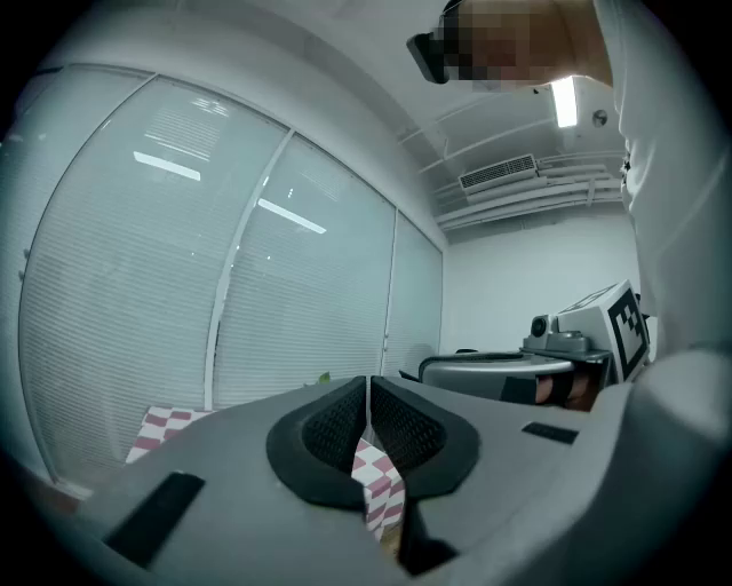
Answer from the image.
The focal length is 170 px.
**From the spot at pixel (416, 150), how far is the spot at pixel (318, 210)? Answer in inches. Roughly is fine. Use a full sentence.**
The distance separating the spot at pixel (416, 150) and the spot at pixel (318, 210) is roughly 74 inches.

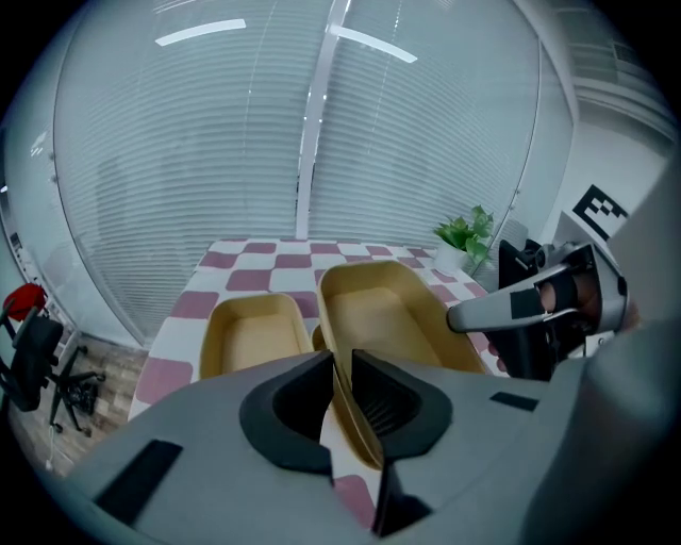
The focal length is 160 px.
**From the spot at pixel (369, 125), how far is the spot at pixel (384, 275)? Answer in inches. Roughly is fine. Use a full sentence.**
The distance separating the spot at pixel (369, 125) and the spot at pixel (384, 275) is roughly 18 inches.

